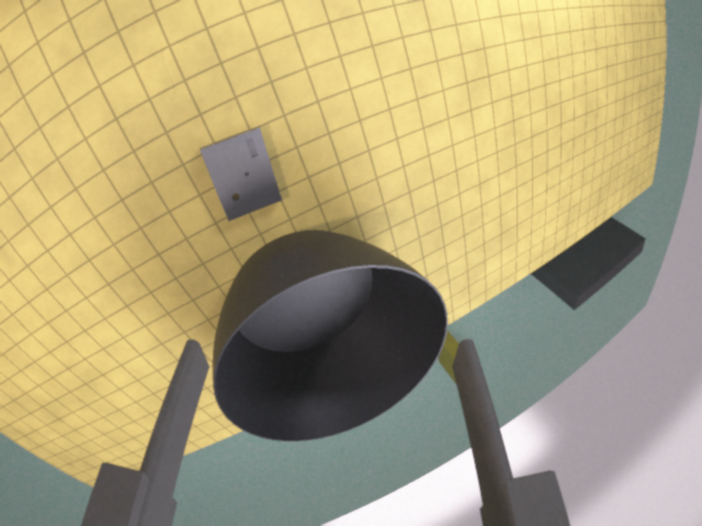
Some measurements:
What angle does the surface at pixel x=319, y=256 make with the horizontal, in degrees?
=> around 82°
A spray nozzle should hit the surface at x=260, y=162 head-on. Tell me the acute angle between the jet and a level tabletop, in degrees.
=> around 89°
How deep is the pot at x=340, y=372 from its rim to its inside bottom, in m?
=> around 0.125 meters
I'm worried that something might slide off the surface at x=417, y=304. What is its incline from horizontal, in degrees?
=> around 78°
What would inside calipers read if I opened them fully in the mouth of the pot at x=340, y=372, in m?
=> around 0.247 meters
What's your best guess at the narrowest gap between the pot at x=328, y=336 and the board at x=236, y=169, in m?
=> around 0.038 meters
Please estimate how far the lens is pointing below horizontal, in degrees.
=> around 50°
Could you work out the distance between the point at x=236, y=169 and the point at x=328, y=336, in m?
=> around 0.271 meters
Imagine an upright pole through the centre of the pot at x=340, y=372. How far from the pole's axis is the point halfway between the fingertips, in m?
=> around 0.181 meters
